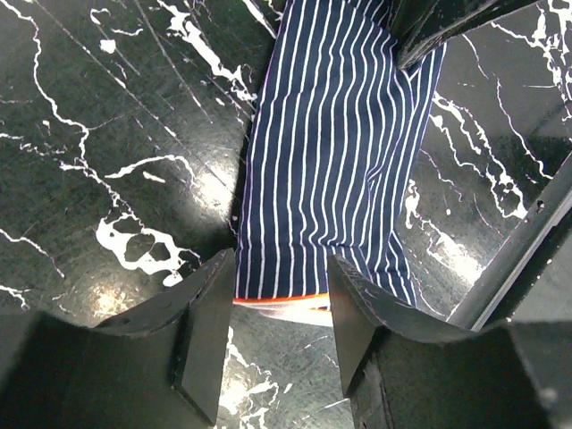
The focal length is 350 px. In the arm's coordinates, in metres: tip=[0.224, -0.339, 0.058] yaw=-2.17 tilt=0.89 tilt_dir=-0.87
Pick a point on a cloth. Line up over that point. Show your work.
Cloth: pixel (340, 122)
Where the gripper would land: (272, 258)
Gap right in the picture ~ 0.038 m
Gap up in the picture ~ 0.068 m
Picture right, in the arm's axes = (cos(yaw), sin(yaw)) = (cos(-2.17), sin(-2.17)) = (-0.564, -0.826)
Picture up, in the arm's axes = (-sin(yaw), cos(yaw)) = (0.826, -0.564)
Move = gap right * picture right + gap up * picture up = 0.038 * (-0.564, -0.826) + 0.068 * (0.826, -0.564) = (0.035, -0.070) m
Goal = tip + move = (0.224, -0.339) + (0.035, -0.070) = (0.259, -0.409) m
Length of the move = sqrt(0.035**2 + (-0.070)**2) = 0.078 m
Lined up before the move (within 0.02 m)? 0.078 >= 0.02, so no
